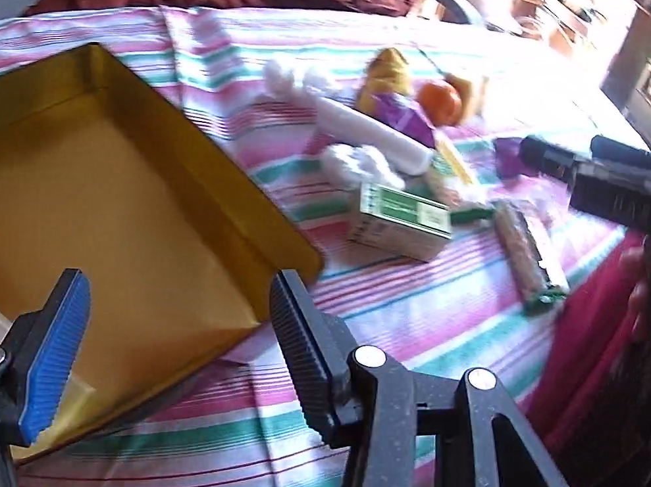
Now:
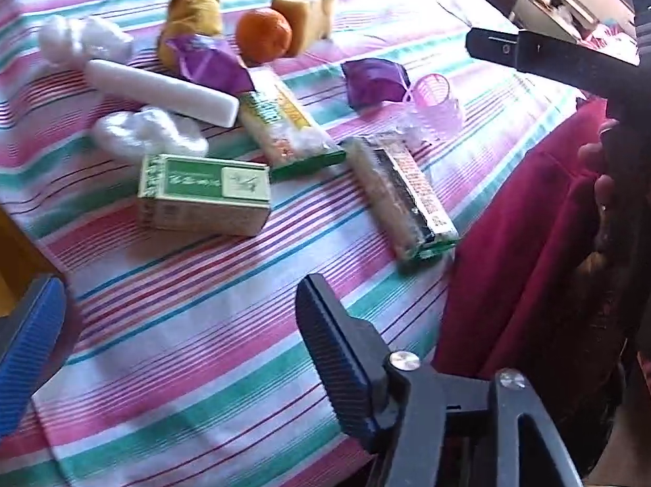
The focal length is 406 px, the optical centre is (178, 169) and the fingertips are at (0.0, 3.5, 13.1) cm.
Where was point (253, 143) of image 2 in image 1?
[428, 190]
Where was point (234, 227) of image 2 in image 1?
[416, 251]
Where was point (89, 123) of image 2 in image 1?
[309, 149]
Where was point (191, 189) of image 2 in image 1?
[398, 214]
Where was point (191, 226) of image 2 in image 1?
[387, 245]
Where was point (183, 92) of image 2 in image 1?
[393, 138]
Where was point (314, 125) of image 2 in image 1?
[476, 184]
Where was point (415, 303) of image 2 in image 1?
[531, 338]
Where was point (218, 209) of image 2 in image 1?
[414, 233]
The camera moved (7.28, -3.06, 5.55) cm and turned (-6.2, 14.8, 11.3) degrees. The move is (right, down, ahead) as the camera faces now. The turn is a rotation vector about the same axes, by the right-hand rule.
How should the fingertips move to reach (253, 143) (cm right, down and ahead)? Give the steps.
In image 1: (428, 190)
Lens distortion: too large to triangulate
Depth by eye ≈ 28.0 cm
Right of the camera = (x - centre x) × depth / focal length = (253 - 178) × 28.0 / 406 = 5.2 cm
Down from the camera = (y - centre y) × depth / focal length = (143 - 169) × 28.0 / 406 = -1.8 cm
Offset = (right, down, depth) - fingertips = (5.2, -1.8, 28.0) - (0.0, 3.5, 13.1) = (5.2, -5.3, 14.9) cm
Between the fingers? no
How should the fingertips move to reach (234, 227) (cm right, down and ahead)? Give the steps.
In image 1: (416, 251)
Lens distortion: too large to triangulate
Depth by eye ≈ 22.3 cm
Right of the camera = (x - centre x) × depth / focal length = (234 - 178) × 22.3 / 406 = 3.1 cm
Down from the camera = (y - centre y) × depth / focal length = (227 - 169) × 22.3 / 406 = 3.2 cm
Offset = (right, down, depth) - fingertips = (3.1, 3.2, 22.3) - (0.0, 3.5, 13.1) = (3.1, -0.3, 9.2) cm
Between the fingers? no
